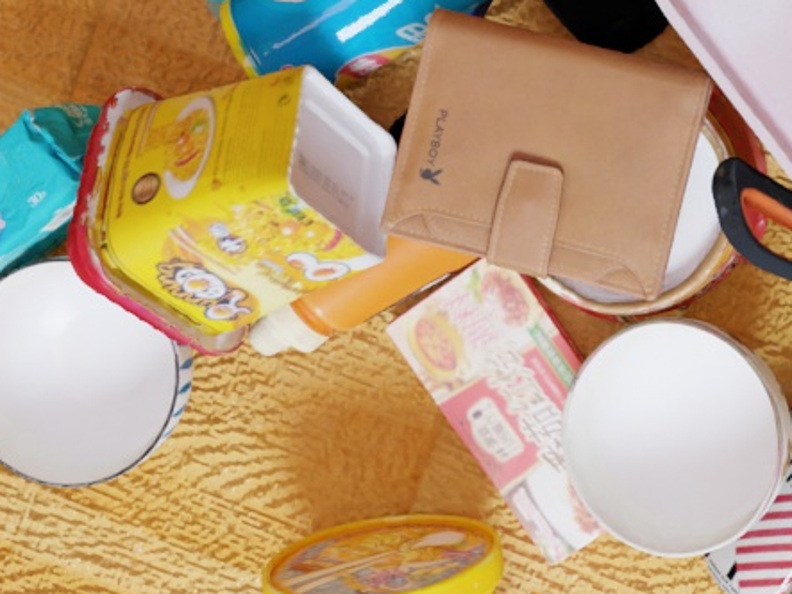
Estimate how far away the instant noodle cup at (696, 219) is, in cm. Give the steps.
Edges: (738, 111), (562, 300)
Real size ~ 12.6 cm
Size in the image = sqrt((738 - 562)**2 + (300 - 111)**2) = 258 px
Focal length ~ 1640 px
Depth = focal length * real size / size in the image = 1640 * 12.6 / 258 = 80.1 cm
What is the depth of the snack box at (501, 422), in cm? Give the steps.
Edges: (430, 291), (601, 536)
Real size ~ 15.5 cm
Size in the image = sqrt((601 - 430)**2 + (536 - 291)**2) = 299 px
Depth = focal length * real size / size in the image = 1640 * 15.5 / 299 = 85.0 cm
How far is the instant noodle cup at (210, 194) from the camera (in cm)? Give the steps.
Edges: (74, 211), (384, 211)
Real size ~ 15.0 cm
Size in the image = 384 - 74 = 310 px
Depth = focal length * real size / size in the image = 1640 * 15.0 / 310 = 79.4 cm
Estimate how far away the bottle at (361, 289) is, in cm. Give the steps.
Edges: (252, 348), (439, 246)
Real size ~ 11.0 cm
Size in the image = sqrt((439 - 252)**2 + (348 - 246)**2) = 213 px
Depth = focal length * real size / size in the image = 1640 * 11.0 / 213 = 84.7 cm
